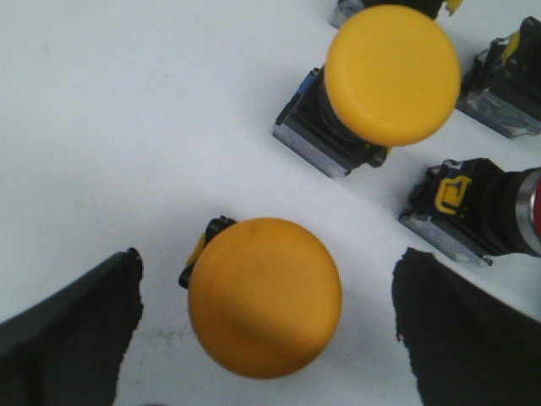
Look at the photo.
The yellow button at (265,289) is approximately 3.7 centimeters in width.
